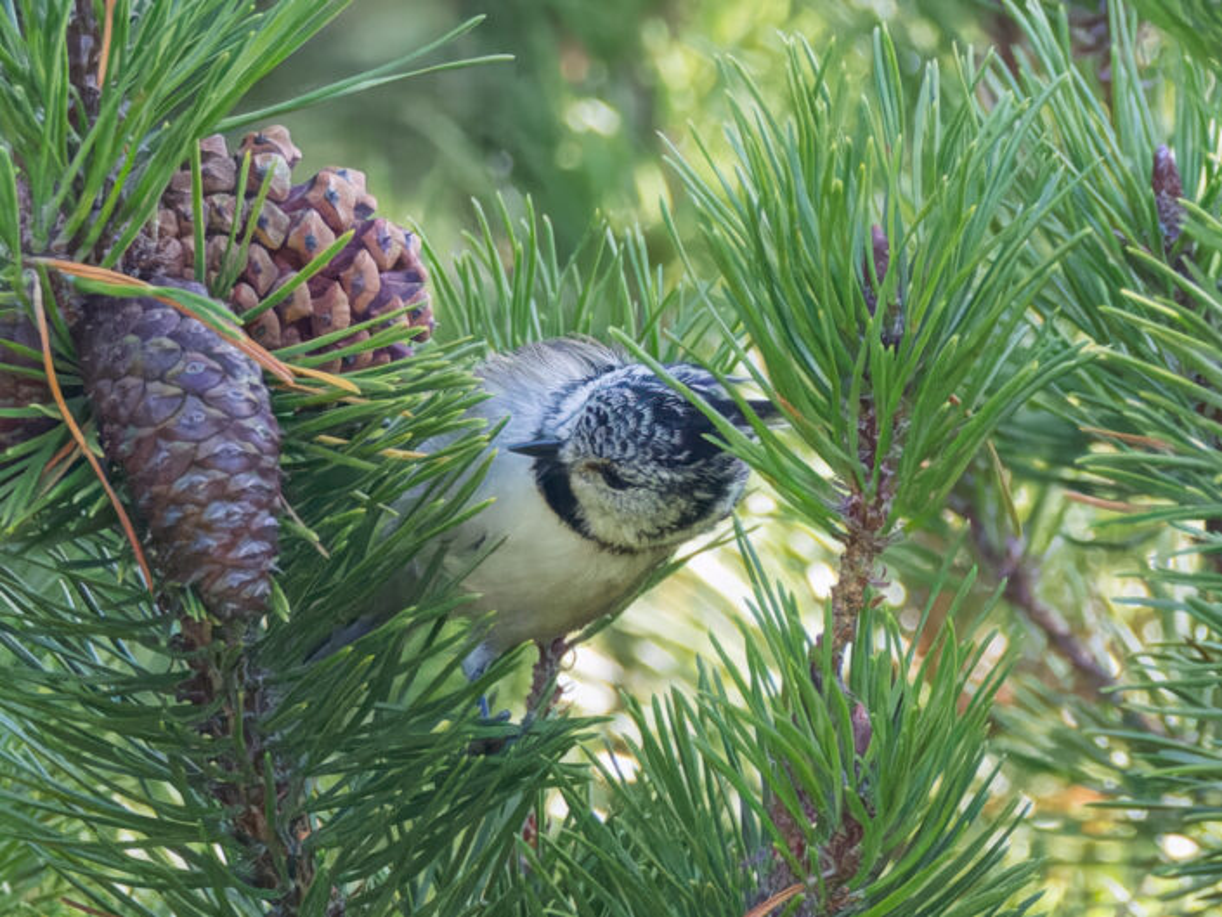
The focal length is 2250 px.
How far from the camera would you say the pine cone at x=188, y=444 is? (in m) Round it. 0.28 metres
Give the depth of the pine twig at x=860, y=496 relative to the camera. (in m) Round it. 0.30 metres
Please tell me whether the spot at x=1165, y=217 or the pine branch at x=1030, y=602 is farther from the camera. the pine branch at x=1030, y=602
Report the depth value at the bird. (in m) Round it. 0.40 metres
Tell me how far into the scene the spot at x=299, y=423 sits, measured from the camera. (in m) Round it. 0.29 metres
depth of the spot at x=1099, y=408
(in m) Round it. 0.35 metres
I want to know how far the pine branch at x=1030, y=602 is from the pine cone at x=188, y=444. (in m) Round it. 0.24 metres
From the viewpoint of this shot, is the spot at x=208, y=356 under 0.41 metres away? yes
